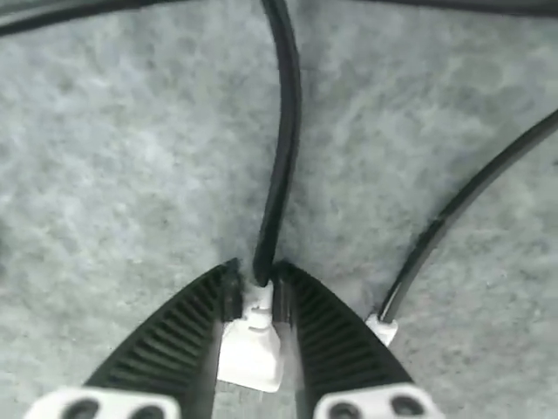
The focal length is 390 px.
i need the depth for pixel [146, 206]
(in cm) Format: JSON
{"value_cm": 11.4}
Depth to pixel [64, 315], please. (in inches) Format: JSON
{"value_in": 5.5}
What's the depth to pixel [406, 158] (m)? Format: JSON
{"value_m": 0.102}
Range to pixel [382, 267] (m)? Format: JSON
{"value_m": 0.121}
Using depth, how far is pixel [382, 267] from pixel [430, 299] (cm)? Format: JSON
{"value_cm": 2.1}
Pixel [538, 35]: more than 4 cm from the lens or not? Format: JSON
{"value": true}
